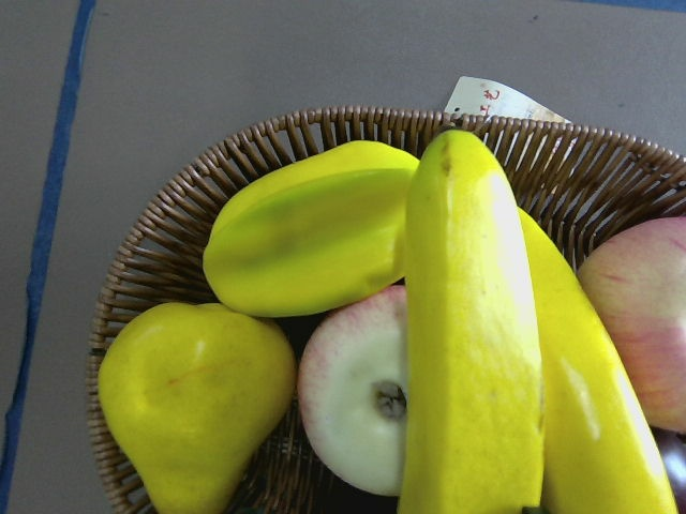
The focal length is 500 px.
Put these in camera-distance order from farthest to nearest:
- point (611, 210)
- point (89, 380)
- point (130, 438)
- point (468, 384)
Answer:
1. point (611, 210)
2. point (89, 380)
3. point (130, 438)
4. point (468, 384)

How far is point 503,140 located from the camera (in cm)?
21.8

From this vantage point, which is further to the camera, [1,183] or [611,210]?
[1,183]

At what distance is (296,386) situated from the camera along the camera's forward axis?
0.201 meters

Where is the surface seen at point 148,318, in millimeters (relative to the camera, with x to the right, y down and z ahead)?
(-73, 24, 186)

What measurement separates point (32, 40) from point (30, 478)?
234 millimetres

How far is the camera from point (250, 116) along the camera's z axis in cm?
26.4

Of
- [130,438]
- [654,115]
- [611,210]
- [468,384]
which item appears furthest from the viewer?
[654,115]

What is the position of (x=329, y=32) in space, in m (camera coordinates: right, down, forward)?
(-0.008, -0.120, 0.267)

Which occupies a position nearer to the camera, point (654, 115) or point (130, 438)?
point (130, 438)

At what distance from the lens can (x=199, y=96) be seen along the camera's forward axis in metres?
0.266

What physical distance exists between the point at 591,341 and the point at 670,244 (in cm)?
4.8

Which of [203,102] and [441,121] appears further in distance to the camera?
[203,102]

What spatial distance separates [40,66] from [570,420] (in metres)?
0.305

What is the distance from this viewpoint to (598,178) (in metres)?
0.227

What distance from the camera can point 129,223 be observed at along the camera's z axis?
0.261m

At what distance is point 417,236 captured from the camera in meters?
0.158

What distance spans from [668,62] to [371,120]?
171 millimetres

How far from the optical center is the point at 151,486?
0.612 ft

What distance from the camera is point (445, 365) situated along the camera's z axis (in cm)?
14.0

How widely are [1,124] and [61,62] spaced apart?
0.047m

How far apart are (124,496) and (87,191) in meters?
0.153

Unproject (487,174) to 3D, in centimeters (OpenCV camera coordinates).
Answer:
(4.6, -2.6, 15.8)
